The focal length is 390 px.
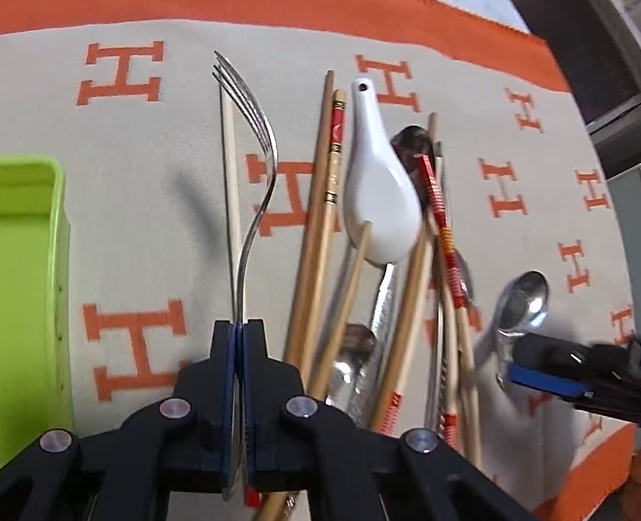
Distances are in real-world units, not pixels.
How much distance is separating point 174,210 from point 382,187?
0.325 feet

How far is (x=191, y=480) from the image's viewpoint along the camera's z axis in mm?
67

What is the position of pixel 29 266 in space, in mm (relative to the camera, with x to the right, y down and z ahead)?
(-120, 5, 130)

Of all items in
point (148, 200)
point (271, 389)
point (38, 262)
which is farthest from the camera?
point (148, 200)

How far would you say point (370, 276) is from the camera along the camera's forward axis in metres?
0.195

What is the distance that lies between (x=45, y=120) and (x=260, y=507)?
21.1cm

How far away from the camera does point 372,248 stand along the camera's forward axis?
188mm

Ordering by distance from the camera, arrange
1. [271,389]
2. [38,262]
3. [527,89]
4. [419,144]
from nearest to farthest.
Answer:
[271,389] < [38,262] < [419,144] < [527,89]

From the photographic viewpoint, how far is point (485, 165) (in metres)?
0.256

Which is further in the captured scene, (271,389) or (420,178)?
(420,178)

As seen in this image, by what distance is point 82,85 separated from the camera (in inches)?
6.08

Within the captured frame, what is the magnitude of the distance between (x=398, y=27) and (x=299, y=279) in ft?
0.704

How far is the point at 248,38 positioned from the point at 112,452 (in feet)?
0.718

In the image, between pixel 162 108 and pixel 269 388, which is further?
pixel 162 108

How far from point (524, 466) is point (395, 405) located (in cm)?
13.8

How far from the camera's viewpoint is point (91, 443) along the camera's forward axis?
65 millimetres

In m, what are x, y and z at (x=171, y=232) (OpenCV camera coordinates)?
(-0.065, -0.012, 0.161)

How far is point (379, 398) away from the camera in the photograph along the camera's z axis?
181 millimetres

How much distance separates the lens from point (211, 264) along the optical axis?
0.165m

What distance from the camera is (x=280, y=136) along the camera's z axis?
7.60 inches

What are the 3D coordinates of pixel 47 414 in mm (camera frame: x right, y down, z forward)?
(-107, 68, 122)

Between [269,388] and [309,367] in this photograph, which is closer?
[269,388]

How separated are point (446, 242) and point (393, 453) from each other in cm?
14.7
